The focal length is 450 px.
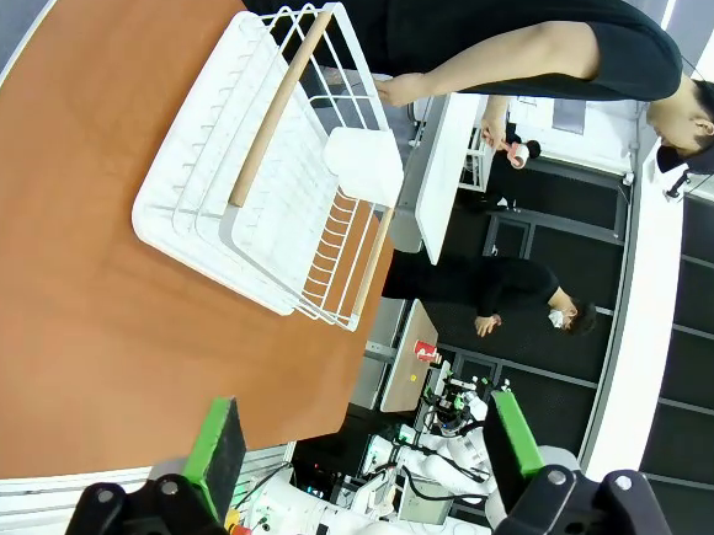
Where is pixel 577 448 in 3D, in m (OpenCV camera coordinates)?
(2.413, 1.953, 4.175)

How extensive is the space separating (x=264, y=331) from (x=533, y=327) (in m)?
4.467

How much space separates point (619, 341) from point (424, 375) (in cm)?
281.3

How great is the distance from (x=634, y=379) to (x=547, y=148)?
9.417 feet

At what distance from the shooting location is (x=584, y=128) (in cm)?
471.6

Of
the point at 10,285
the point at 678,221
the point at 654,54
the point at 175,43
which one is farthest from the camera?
the point at 678,221

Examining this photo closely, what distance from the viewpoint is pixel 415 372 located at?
252.1cm

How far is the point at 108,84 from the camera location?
1.142 ft

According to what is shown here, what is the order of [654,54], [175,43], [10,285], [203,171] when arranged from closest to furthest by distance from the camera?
[10,285], [175,43], [203,171], [654,54]

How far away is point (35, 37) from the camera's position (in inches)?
10.19

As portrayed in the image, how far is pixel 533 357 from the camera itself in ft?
14.967

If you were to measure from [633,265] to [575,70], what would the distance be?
4471mm

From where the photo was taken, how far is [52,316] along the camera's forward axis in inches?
13.56

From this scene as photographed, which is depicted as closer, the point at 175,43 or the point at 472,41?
the point at 175,43

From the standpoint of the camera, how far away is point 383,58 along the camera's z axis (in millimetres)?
905

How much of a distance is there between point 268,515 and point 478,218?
15.375 feet

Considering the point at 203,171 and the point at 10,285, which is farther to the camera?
the point at 203,171

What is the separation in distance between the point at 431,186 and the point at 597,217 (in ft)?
13.560

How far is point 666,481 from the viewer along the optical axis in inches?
142.50

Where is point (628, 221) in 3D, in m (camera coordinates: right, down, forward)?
(3.206, -0.563, 4.596)

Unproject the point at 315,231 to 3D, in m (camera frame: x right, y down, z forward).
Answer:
(-0.076, -0.066, 0.826)

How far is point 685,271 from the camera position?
160.59 inches
